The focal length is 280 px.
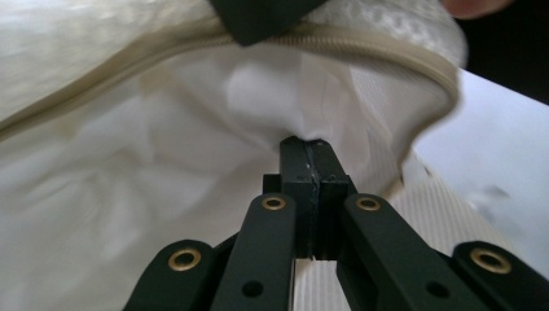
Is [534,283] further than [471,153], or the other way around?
[471,153]

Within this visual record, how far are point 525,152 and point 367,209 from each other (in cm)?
23.9

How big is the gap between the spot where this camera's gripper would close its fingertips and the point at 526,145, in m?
0.232

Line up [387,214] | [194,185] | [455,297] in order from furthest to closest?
1. [194,185]
2. [387,214]
3. [455,297]

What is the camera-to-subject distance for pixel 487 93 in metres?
0.264

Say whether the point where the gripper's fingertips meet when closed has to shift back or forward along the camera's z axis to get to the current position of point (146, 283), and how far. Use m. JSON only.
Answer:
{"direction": "back", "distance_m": 0.059}

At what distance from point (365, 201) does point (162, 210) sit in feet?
0.459

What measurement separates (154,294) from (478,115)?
0.939 feet

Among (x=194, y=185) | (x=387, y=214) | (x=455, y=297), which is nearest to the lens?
(x=455, y=297)

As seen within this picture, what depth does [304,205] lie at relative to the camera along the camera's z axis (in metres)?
0.081

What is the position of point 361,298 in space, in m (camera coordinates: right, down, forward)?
(0.021, 0.034, 0.067)

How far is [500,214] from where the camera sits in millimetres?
190

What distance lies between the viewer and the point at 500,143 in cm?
23.0

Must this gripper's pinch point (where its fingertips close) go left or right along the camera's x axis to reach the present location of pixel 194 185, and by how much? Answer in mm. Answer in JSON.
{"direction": "left", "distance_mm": 59}

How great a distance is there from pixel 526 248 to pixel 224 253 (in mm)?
208

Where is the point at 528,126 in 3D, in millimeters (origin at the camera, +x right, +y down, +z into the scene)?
(224, -26, 245)

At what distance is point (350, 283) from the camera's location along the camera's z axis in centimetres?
7.1

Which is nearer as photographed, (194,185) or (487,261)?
(487,261)

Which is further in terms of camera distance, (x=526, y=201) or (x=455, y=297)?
(x=526, y=201)

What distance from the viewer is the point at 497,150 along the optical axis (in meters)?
0.225

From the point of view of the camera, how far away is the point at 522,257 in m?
0.173

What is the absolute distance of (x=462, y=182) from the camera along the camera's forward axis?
0.206 m

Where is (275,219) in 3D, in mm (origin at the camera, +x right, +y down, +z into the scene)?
(0, 15, 68)

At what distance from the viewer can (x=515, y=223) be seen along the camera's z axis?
18.6cm

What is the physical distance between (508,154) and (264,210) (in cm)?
24.3

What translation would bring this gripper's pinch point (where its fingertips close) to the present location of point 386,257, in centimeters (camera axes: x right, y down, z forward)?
(1.2, 1.8, -5.6)
